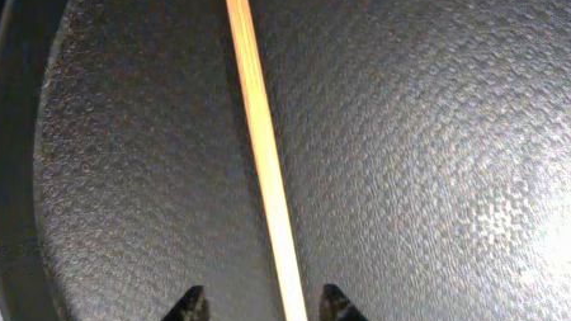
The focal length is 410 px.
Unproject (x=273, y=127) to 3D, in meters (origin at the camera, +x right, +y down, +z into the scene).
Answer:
(-0.004, -0.011, 0.141)

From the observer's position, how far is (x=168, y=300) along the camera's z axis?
155mm

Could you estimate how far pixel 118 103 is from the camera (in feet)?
0.437

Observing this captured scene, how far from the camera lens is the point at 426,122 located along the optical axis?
14.5 centimetres

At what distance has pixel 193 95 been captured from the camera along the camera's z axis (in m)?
0.135

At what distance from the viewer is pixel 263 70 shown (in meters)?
0.135

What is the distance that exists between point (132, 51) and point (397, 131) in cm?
9.3

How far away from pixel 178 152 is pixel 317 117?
0.161ft

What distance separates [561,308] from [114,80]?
19.3 centimetres

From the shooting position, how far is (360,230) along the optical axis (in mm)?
154

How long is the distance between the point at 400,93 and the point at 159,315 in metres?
0.121

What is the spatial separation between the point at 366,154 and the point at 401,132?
14 mm

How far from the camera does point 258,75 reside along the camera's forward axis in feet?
0.444

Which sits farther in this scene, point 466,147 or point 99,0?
point 466,147

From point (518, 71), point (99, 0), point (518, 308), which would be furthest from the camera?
point (518, 308)

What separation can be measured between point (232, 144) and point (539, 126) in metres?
0.109

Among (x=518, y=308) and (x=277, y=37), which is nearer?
(x=277, y=37)

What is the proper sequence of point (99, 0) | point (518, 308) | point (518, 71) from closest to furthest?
point (99, 0) < point (518, 71) < point (518, 308)

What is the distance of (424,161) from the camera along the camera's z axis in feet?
0.489

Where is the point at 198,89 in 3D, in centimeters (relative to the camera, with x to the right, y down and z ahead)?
(-2.9, -2.3, 13.5)

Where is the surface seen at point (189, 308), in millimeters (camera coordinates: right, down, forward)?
(-19, 29, 79)

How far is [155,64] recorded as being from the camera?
13.1 centimetres

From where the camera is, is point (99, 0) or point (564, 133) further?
point (564, 133)
